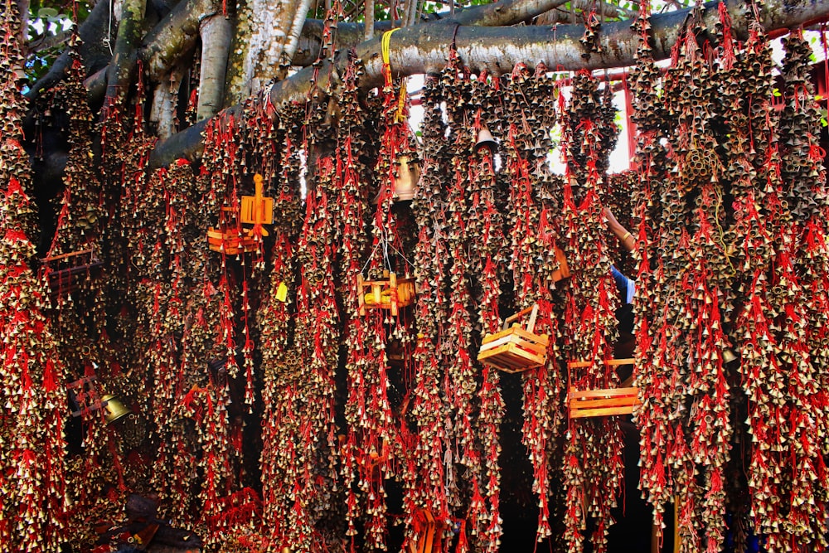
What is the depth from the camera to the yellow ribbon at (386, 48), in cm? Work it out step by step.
Edge pixels: (394, 28), (383, 64)
Real size parallel to the image plane ≈ 22.9 cm
Size in the image = sqrt((394 - 383)^2 + (64 - 28)^2) = 38 px
Focal length ≈ 810 px
Depth = focal length * real size / size in the image = 810 * 22.9 / 38 = 488.1 cm
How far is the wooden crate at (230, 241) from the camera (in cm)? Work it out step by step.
Edge pixels: (207, 241), (260, 241)
Real size parallel to the image plane ≈ 34.6 cm
Size in the image = 260 - 207 = 53 px
Depth = focal length * real size / size in the image = 810 * 34.6 / 53 = 528.8 cm
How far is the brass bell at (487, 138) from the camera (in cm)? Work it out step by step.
Edge pixels: (478, 130), (496, 151)
Real size parallel to the image plane ≈ 15.3 cm
Size in the image = sqrt((496 - 478)^2 + (151 - 130)^2) = 28 px
Depth = focal length * real size / size in the image = 810 * 15.3 / 28 = 442.6 cm
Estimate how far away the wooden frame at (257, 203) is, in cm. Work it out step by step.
Edge pixels: (257, 173), (255, 226)
Real size parallel to the image plane ≈ 33.7 cm
Size in the image = sqrt((257 - 255)^2 + (226 - 173)^2) = 53 px
Depth = focal length * real size / size in the image = 810 * 33.7 / 53 = 515.0 cm
